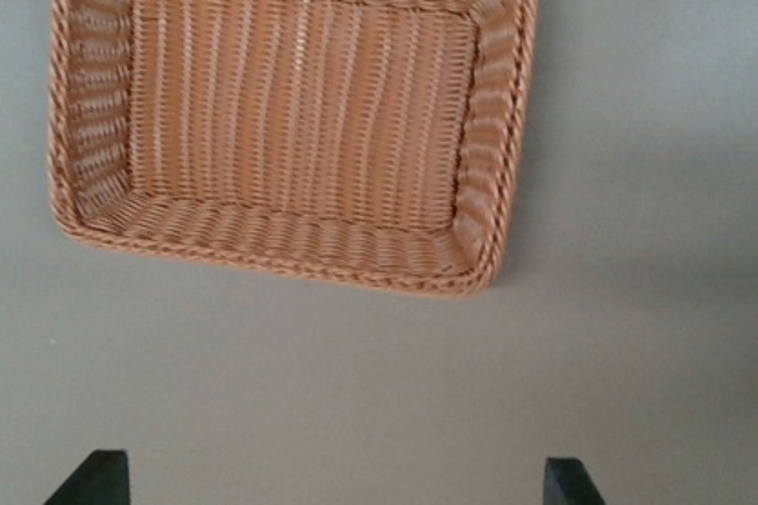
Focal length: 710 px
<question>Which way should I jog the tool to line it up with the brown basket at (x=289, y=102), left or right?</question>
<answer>Left.</answer>
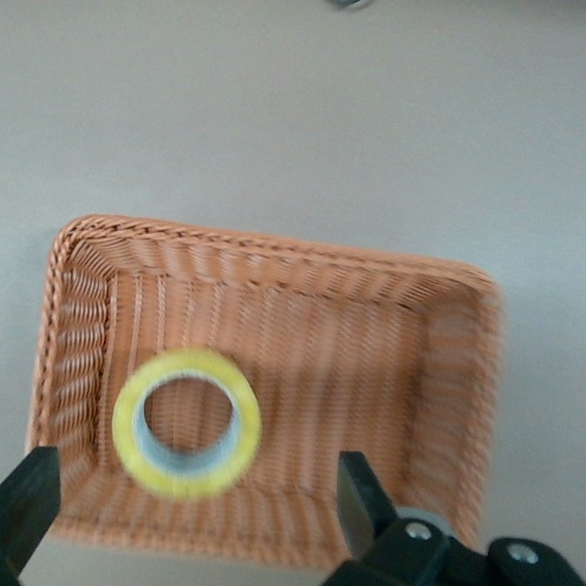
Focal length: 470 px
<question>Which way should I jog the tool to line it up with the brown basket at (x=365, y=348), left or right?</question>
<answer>Right.</answer>
